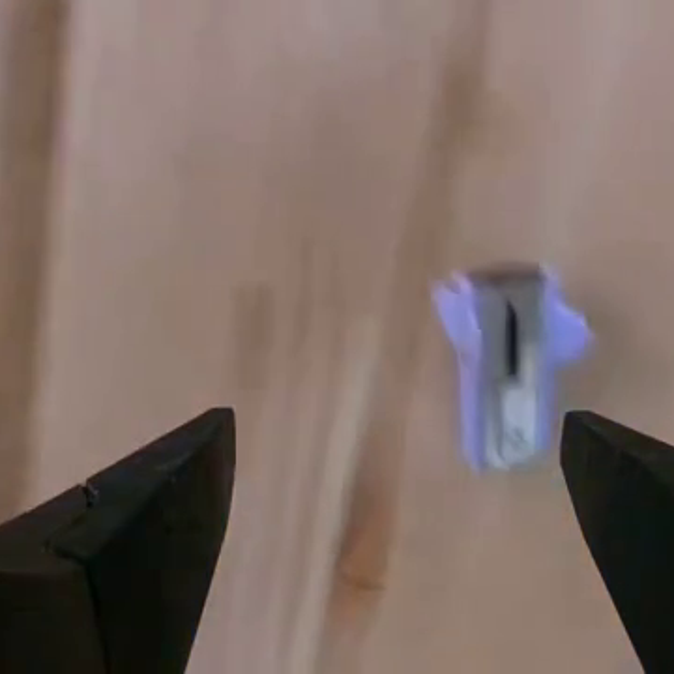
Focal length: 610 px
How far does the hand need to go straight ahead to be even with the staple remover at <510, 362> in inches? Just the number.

2.0

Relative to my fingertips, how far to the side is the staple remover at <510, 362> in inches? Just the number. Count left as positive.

-1.3

